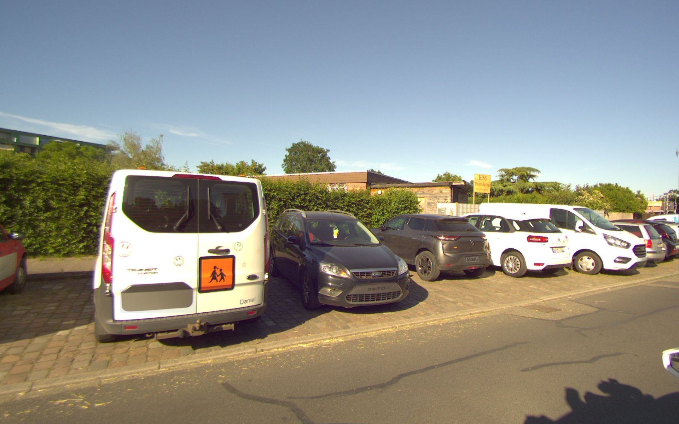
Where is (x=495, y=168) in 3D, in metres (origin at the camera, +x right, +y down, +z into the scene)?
(14.40, -4.14, 32.71)

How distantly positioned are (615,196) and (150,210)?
35.7 metres

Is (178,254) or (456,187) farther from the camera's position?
(456,187)

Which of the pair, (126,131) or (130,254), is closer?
(130,254)

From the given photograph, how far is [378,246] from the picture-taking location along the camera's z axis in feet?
20.7

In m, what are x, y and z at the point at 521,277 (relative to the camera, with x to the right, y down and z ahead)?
(4.60, 1.54, 8.92)

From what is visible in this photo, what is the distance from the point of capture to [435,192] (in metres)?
17.7

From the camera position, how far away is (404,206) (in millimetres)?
14704

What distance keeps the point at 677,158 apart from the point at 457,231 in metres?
64.2

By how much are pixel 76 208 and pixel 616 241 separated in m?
14.7

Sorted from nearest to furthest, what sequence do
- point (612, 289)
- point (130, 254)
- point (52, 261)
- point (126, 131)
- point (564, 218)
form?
point (130, 254)
point (612, 289)
point (52, 261)
point (564, 218)
point (126, 131)

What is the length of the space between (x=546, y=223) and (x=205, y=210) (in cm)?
903

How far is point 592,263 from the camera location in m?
10.00

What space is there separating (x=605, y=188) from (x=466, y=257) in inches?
1172

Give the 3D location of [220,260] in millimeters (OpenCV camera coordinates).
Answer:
(-1364, 499, 3912)

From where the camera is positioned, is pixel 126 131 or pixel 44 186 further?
pixel 126 131

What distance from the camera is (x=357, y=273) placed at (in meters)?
5.37

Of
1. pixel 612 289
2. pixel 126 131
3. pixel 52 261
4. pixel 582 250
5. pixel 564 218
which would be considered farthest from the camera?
pixel 126 131

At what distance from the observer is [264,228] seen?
14.4 ft

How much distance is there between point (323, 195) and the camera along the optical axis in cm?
1275

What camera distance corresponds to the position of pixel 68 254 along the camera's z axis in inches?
366

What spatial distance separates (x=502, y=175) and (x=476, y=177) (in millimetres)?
17367

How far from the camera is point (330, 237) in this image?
765 centimetres
